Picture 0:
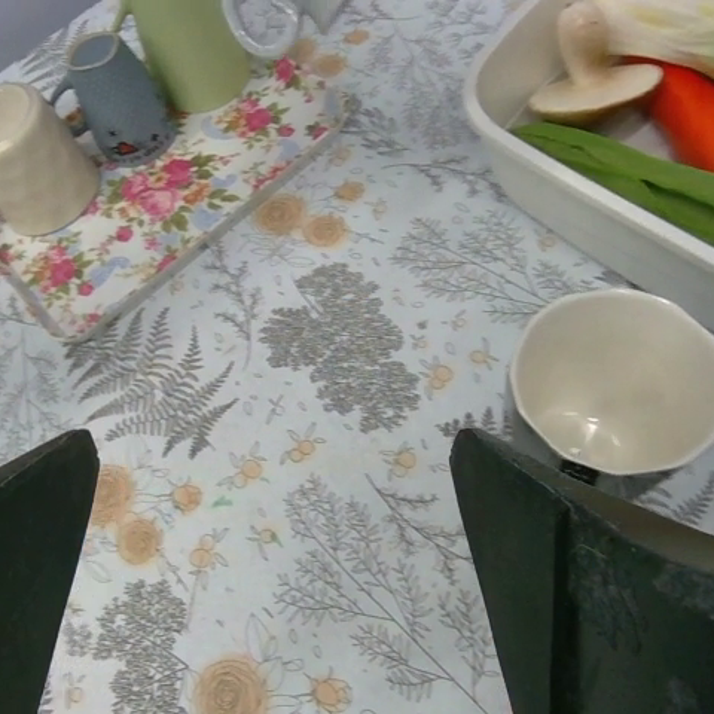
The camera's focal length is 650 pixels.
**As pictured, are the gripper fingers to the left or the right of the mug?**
right

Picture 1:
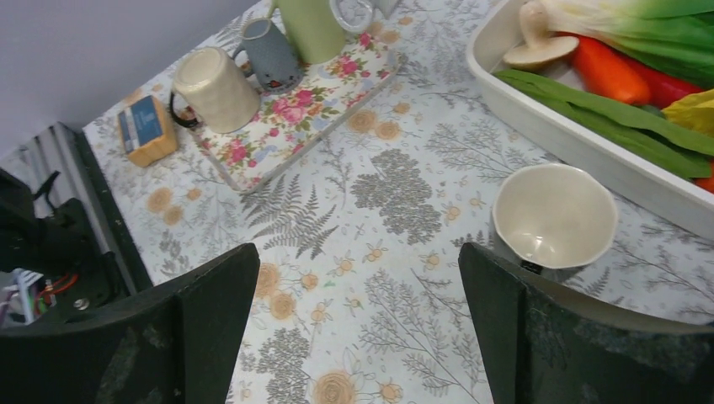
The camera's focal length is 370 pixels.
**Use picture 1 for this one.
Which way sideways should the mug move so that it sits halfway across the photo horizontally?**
right

